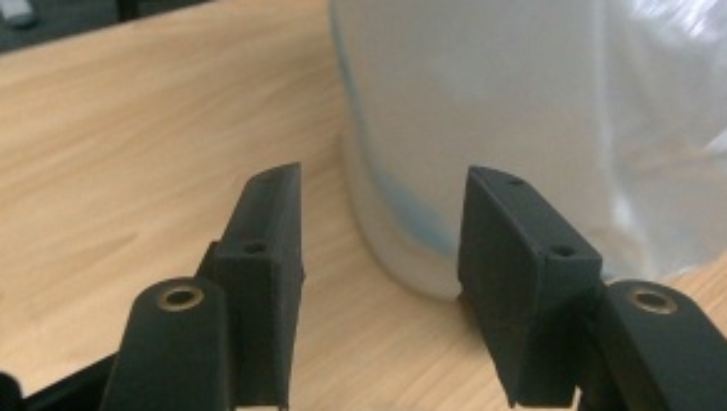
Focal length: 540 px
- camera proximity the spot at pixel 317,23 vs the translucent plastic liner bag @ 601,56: the translucent plastic liner bag @ 601,56
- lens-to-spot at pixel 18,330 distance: 0.254 meters
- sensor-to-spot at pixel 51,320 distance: 0.260 meters
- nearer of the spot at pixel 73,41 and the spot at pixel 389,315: the spot at pixel 389,315
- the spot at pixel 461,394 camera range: 0.275 meters
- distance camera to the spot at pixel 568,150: 0.172 meters
